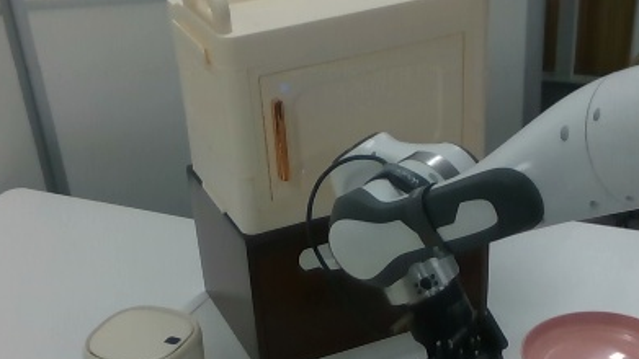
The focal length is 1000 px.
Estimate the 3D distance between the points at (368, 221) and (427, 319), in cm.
20.2
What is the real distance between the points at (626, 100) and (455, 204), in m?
0.170
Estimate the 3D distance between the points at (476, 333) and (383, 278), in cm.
22.9
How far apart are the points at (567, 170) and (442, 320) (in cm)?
33.0
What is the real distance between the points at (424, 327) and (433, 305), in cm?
2.8
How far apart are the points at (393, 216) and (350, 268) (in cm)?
8.5
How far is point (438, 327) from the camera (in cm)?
109.6
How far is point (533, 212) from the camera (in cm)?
81.8
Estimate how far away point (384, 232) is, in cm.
92.4
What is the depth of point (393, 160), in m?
1.027
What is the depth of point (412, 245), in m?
0.911
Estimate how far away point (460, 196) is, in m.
0.849
